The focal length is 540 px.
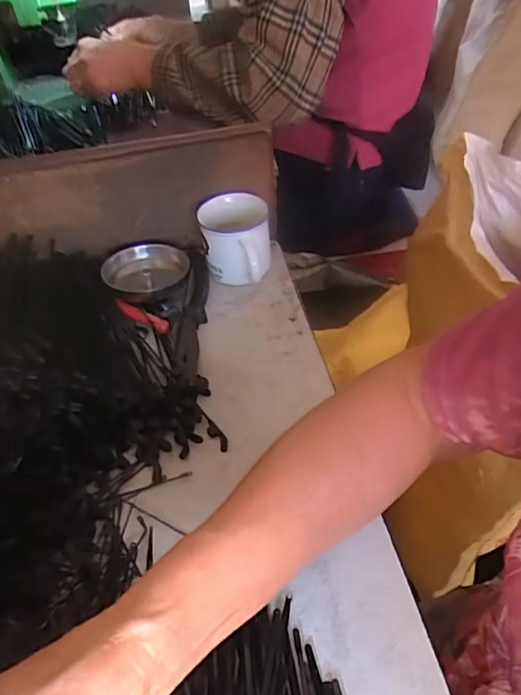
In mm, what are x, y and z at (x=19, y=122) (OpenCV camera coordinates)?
(-352, -328, 784)

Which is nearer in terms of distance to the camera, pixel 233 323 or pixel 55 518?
pixel 55 518

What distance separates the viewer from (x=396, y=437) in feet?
0.963

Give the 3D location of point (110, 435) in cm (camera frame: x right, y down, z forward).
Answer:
(-10.6, 6.2, 37.9)

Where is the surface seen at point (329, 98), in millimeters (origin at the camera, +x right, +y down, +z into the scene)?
(94, -337, 729)

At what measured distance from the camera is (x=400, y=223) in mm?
959

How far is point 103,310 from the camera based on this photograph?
0.475 m

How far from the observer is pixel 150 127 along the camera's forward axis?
32.38 inches

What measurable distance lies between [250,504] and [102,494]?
14.6cm

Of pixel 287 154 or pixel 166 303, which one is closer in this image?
pixel 166 303

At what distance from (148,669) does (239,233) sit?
0.342 meters

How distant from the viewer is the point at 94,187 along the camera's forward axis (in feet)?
1.621

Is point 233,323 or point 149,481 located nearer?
point 149,481

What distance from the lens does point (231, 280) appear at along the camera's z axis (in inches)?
19.96

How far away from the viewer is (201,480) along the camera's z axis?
36.4 centimetres

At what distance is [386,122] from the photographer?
0.837m

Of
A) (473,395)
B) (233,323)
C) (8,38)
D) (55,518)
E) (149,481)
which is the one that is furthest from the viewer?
(8,38)

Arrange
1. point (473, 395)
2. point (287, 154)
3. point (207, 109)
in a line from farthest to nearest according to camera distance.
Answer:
point (287, 154), point (207, 109), point (473, 395)

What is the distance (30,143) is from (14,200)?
0.325 metres

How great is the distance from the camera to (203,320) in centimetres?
47.0

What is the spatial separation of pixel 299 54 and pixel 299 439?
535 millimetres

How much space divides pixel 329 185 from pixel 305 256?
146 millimetres

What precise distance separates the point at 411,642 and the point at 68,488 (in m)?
0.219
